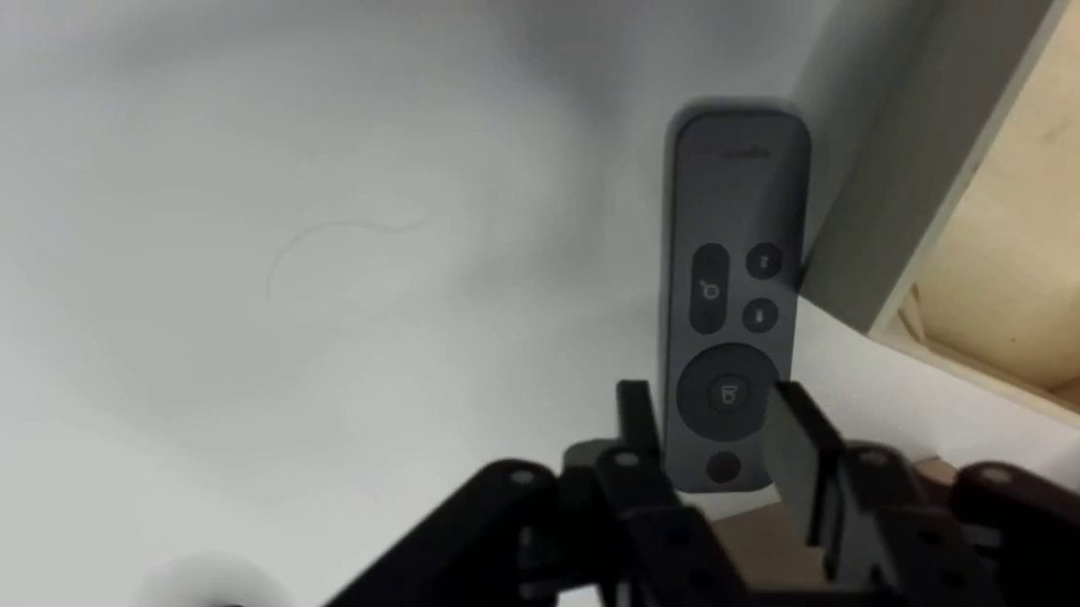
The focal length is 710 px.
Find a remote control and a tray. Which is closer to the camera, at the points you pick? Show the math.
Remote control: at (734, 207), depth ≈ 24.0 cm
Tray: at (920, 240), depth ≈ 19.2 cm
Compare the depths: 19.2 < 24.0
Closer to the camera: tray
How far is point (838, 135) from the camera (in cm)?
24.2
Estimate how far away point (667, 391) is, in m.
0.259
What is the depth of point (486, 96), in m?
0.229
